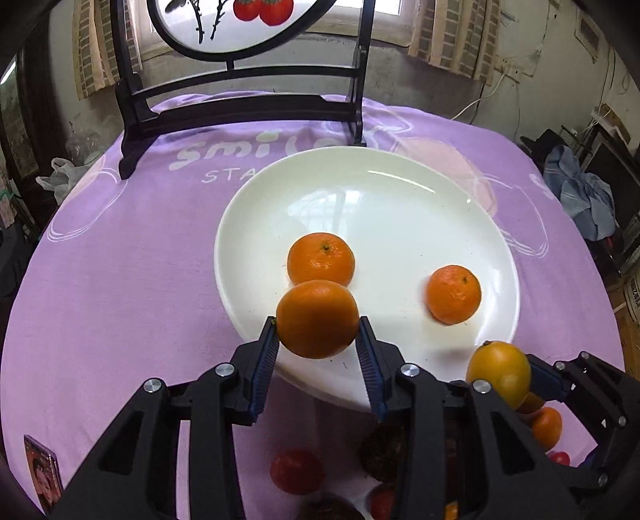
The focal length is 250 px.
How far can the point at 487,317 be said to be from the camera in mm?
164

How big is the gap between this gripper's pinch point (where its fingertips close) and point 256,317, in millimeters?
43

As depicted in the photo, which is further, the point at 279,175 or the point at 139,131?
the point at 139,131

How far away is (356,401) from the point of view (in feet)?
0.370

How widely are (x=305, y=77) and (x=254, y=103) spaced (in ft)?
2.142

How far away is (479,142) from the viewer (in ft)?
1.158

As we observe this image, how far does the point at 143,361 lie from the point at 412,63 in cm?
110.0

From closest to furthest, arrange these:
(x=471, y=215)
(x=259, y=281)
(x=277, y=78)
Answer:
(x=259, y=281)
(x=471, y=215)
(x=277, y=78)

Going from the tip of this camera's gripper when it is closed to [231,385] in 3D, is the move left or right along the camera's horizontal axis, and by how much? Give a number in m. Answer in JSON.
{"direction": "left", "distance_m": 0.029}

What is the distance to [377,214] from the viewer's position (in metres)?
0.232

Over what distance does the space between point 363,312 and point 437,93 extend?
3.411ft

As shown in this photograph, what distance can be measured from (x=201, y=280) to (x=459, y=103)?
114.5 centimetres

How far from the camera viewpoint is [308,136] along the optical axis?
12.27 inches

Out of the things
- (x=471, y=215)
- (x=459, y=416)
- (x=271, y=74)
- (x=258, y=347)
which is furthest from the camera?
(x=271, y=74)

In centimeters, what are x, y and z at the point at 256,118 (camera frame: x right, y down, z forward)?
(-8.6, -20.8, 30.1)

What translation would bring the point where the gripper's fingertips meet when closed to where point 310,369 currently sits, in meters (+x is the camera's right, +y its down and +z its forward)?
(-0.003, 0.027, 0.004)

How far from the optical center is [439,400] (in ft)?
0.198

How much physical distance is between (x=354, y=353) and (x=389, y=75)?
996 millimetres

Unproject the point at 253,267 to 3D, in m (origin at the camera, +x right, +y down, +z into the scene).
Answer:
(-0.047, 0.003, 0.182)

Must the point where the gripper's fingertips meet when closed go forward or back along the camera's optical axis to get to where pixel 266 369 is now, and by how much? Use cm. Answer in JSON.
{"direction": "back", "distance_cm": 4.0}

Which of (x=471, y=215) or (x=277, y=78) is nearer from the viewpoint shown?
(x=471, y=215)

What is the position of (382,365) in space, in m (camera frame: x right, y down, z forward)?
(0.024, 0.037, 0.083)

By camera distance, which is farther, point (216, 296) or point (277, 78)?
point (277, 78)

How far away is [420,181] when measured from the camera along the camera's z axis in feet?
0.816

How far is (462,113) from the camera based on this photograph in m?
0.775

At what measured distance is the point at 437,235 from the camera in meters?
0.222

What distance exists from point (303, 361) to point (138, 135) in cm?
40.7
